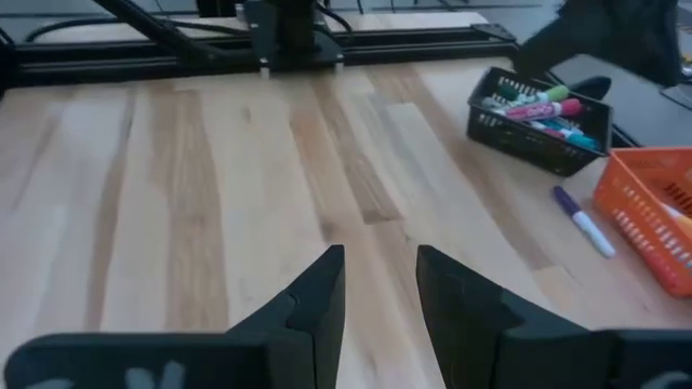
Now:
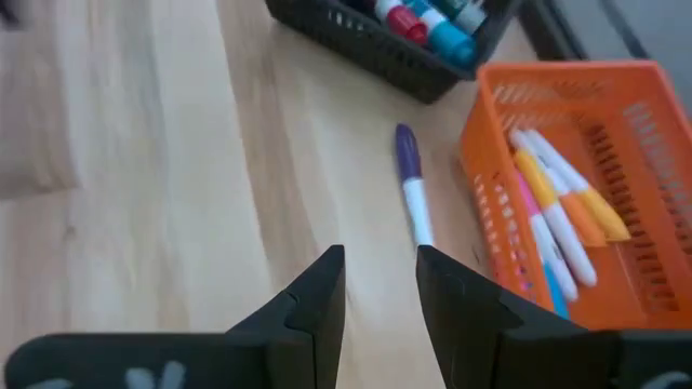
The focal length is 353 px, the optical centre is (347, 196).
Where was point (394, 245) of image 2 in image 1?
[580, 247]
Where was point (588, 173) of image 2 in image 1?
[674, 211]
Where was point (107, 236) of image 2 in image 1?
[426, 240]
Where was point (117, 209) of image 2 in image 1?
[426, 227]
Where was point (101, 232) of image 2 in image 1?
[422, 239]
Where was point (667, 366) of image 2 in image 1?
on the gripper
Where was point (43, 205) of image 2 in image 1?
[388, 225]
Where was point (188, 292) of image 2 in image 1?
[480, 269]
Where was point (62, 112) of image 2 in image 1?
[378, 182]
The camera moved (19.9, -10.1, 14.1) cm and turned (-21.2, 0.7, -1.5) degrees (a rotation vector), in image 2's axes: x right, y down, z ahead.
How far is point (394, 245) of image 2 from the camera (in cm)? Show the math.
In image 1: (580, 247)
Lens distortion: small
Corrected for the turn = (580, 247) rotated by (21.2, -0.7, 1.5) degrees = (577, 121)
Parallax in x = 577 - 394 = 183 px
Pixels from centre = 577 - 347 = 230 px
Depth = (focal length * move right - pixels from centre * move ahead) / parallax = (353 * 19.9 - 230 * 14.1) / 183 = (7024.7 - 3243) / 183 = 3781.7 / 183 = 20.7 cm
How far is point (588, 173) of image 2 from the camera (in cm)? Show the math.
In image 1: (674, 211)
Lens distortion: small
Corrected for the turn = (674, 211) rotated by (21.2, -0.7, 1.5) degrees = (683, 86)
Parallax in x = 683 - 588 = 95 px
Pixels from centre = 683 - 347 = 336 px
Depth = (focal length * move right - pixels from centre * move ahead) / parallax = (353 * 19.9 - 336 * 14.1) / 95 = (7024.7 - 4737.6) / 95 = 2287.1 / 95 = 24.1 cm
